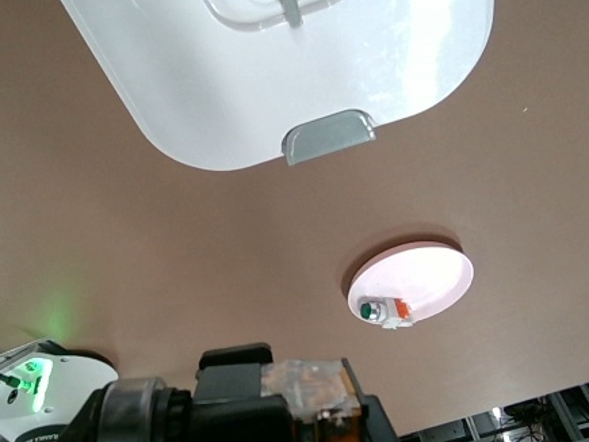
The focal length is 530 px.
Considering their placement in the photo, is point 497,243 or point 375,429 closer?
point 375,429

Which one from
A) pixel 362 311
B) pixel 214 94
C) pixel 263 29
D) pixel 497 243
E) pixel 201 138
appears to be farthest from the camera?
pixel 362 311

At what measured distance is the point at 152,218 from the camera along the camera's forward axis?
0.619 metres

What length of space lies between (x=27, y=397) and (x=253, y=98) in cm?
67.8

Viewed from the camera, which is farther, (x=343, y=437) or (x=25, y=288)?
(x=25, y=288)

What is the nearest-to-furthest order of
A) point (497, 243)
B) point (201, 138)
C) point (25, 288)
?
1. point (201, 138)
2. point (25, 288)
3. point (497, 243)

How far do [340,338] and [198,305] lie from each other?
10.49 inches

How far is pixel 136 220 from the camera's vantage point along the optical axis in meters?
0.617

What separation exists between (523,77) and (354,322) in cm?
45.7

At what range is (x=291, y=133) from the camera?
36.1 cm

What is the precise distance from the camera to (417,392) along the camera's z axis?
1.106m

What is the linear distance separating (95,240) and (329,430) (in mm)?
565

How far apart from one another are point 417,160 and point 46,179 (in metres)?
0.417

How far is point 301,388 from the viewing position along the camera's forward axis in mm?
135

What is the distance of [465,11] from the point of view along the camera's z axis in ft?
1.054

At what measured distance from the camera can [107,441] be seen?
0.403 ft

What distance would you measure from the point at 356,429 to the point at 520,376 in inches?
44.44

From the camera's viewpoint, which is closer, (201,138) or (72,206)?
(201,138)

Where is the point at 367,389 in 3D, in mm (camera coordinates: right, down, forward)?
(147, 341, 1059)

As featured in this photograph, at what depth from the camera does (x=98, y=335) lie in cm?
77.5

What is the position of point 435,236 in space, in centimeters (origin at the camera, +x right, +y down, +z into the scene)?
(19.3, 2.2, 73.2)

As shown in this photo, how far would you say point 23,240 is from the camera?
0.611 meters

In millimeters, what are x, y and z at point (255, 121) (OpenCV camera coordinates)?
(-27, -66, 352)
